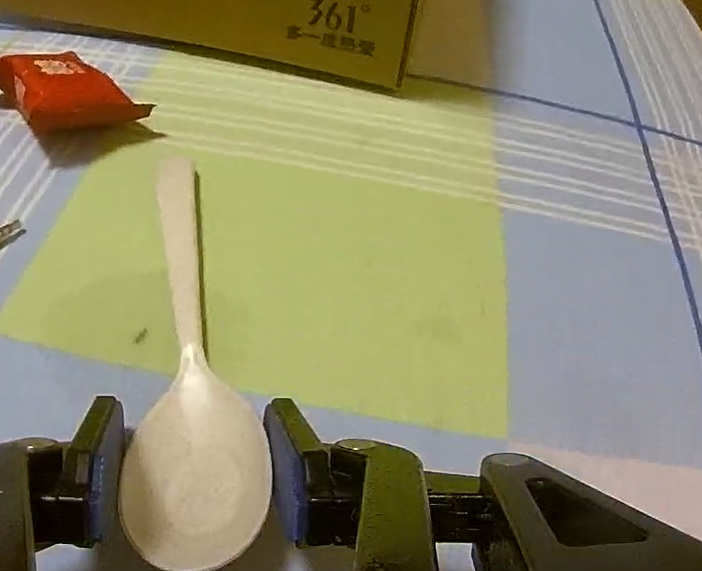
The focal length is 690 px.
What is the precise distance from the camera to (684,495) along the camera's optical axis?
183 mm

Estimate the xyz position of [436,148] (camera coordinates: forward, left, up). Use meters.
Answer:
(0.272, -0.035, 0.053)

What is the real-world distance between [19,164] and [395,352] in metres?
0.151

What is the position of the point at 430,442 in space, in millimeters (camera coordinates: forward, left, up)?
(184, -22, -42)

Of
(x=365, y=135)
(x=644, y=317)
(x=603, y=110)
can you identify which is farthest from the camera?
(x=603, y=110)

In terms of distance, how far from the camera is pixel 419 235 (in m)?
0.237

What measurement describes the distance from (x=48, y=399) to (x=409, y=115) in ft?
0.606

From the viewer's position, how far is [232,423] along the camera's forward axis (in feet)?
0.477

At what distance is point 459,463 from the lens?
0.181m

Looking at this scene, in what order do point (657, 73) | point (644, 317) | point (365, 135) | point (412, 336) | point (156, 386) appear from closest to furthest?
point (156, 386) < point (412, 336) < point (644, 317) < point (365, 135) < point (657, 73)

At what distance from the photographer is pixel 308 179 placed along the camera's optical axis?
24.8cm

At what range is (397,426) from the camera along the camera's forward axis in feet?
0.611

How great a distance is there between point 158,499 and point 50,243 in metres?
0.112

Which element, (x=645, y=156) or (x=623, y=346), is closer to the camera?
(x=623, y=346)

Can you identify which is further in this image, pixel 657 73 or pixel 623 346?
pixel 657 73

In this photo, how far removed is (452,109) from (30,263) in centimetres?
18.5

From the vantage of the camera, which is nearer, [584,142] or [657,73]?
[584,142]

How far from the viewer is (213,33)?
0.286m

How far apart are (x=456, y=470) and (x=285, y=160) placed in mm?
131

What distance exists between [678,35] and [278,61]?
0.872ft

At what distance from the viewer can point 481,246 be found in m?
0.239

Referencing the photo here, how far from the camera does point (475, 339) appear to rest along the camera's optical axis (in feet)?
0.691

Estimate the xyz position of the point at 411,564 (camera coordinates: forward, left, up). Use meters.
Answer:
(0.069, -0.007, -0.029)
